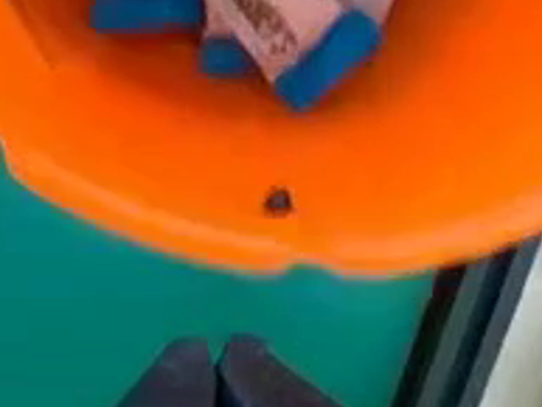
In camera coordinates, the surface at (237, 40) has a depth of 26.1 centimeters.
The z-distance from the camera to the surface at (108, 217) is 15.8 centimeters.
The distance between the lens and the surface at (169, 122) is 23.4 centimeters.
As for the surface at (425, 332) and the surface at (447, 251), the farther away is the surface at (425, 332).
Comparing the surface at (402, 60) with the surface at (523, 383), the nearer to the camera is the surface at (402, 60).
